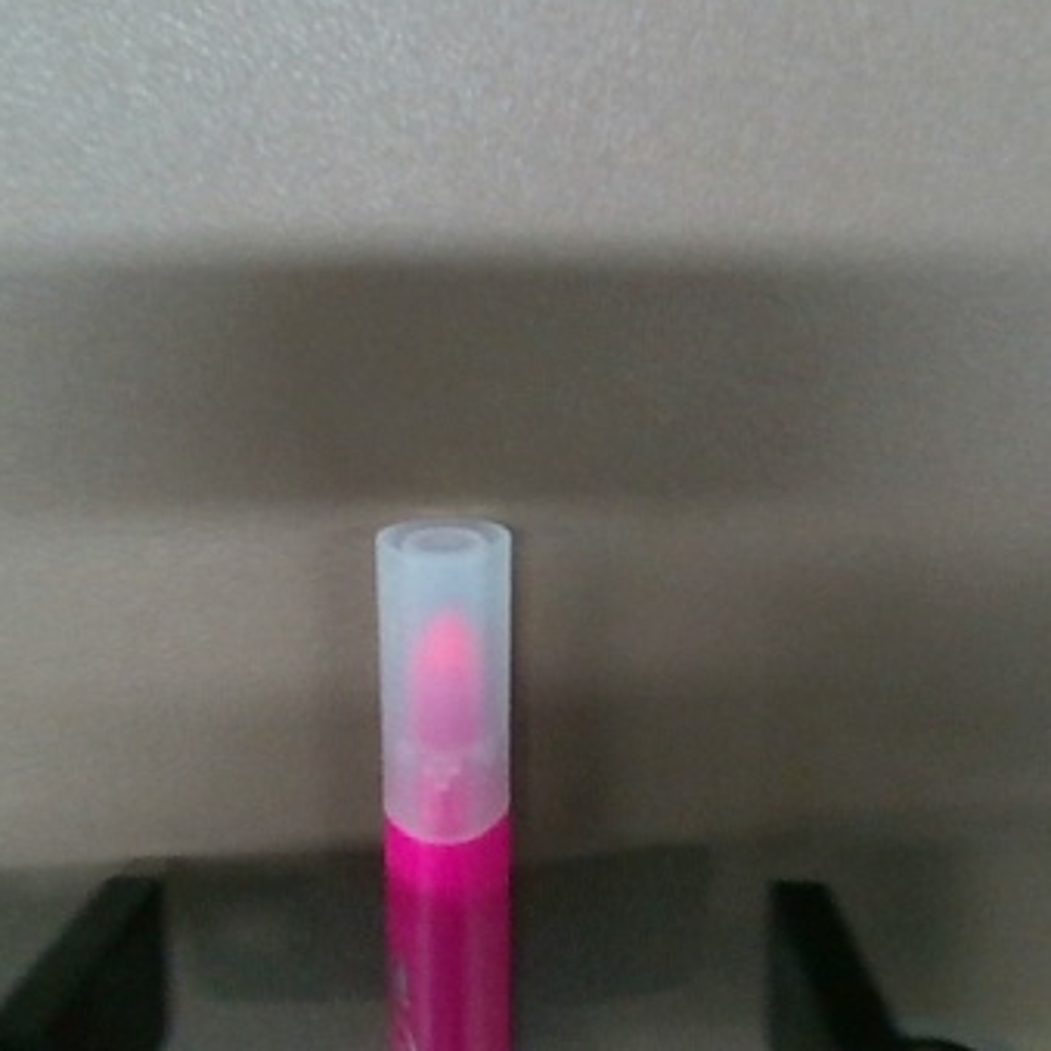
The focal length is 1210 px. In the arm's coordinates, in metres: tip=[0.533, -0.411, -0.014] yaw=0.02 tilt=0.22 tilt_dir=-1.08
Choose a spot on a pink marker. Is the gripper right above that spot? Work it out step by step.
Pink marker: at (444, 956)
Where the gripper would land: (467, 923)
Error right in the picture ≈ -0.003 m
Error up in the picture ≈ 0.007 m (measured parallel to the ground, though from here the point appears below the landing spot)
Picture right, in the arm's axes = (cos(yaw), sin(yaw)) = (cos(0.02), sin(0.02)) = (1.000, 0.020)
Picture up, in the arm's axes = (-sin(yaw), cos(yaw)) = (-0.020, 1.000)
Move = error right × picture right + error up × picture up = -0.003 × (1.000, 0.020) + 0.007 × (-0.020, 1.000) = (-0.003, 0.007) m
New position = tip + move = (0.533, -0.411) + (-0.003, 0.007) = (0.530, -0.404) m
Length of the move = √((-0.003)² + 0.007²) = 0.008 m
Lined up (within 0.02 m)? 0.008 < 0.02, so yes
